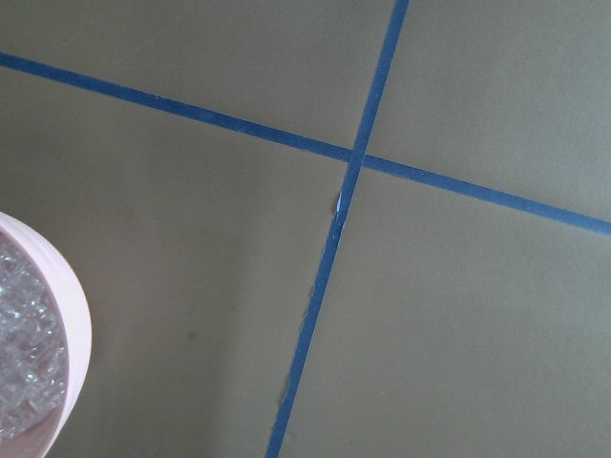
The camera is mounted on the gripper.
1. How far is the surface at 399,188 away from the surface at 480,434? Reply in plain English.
Around 21.4 cm, point to point.
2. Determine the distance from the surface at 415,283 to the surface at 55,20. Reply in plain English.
~34.7 cm
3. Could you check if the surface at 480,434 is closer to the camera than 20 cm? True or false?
false
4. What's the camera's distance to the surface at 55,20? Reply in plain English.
I'd say 33.7 cm.
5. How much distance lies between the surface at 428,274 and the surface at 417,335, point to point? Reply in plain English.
Roughly 5.0 cm.
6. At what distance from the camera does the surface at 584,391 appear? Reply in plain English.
Estimated at 36.2 cm.
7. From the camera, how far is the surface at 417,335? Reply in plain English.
I'd estimate 35.6 cm.
